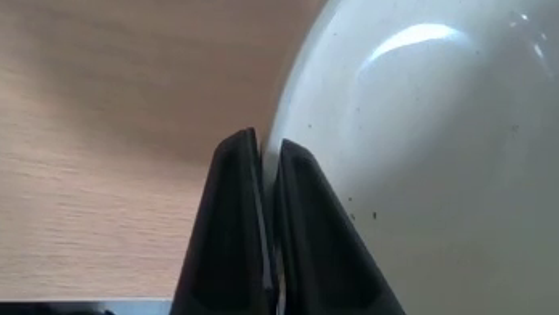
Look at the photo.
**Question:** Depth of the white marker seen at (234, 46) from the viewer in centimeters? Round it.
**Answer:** No white marker in view.

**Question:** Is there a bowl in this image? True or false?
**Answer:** True.

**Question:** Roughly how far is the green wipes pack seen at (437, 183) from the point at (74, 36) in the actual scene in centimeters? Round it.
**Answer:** Green wipes pack not found.

